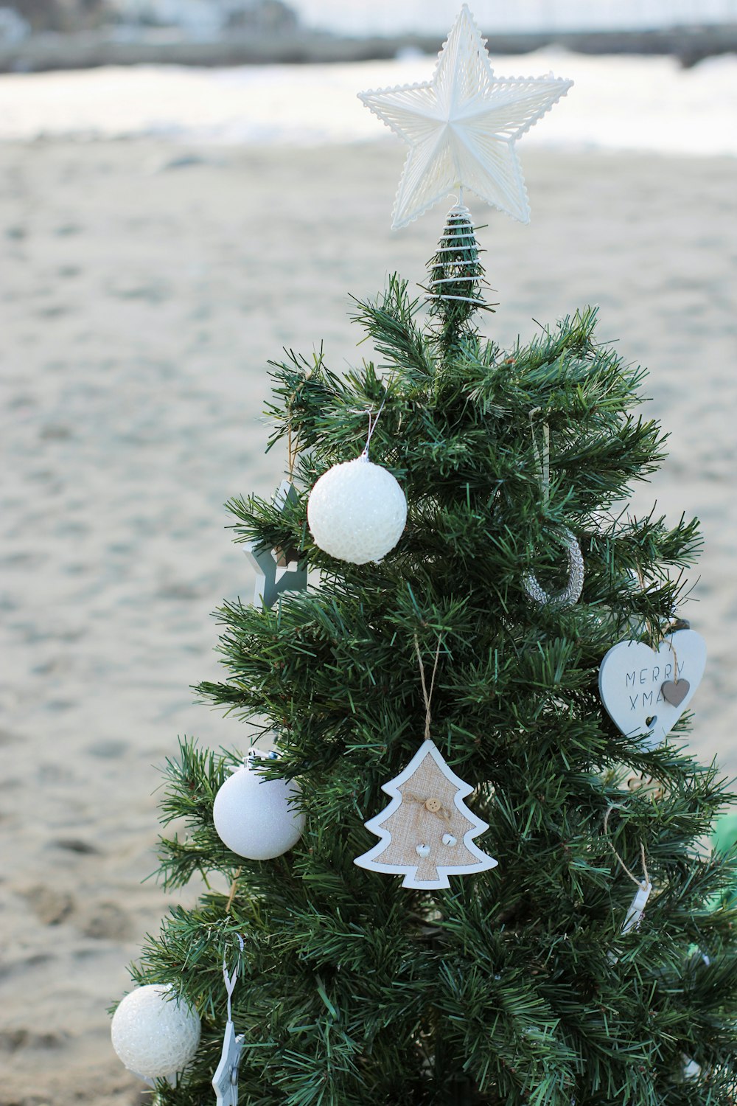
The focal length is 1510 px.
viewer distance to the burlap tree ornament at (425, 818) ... 1069 millimeters.
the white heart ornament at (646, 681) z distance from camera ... 1126 millimeters.
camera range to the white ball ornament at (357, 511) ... 1012 millimeters.
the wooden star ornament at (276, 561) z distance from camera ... 1188 millimeters.
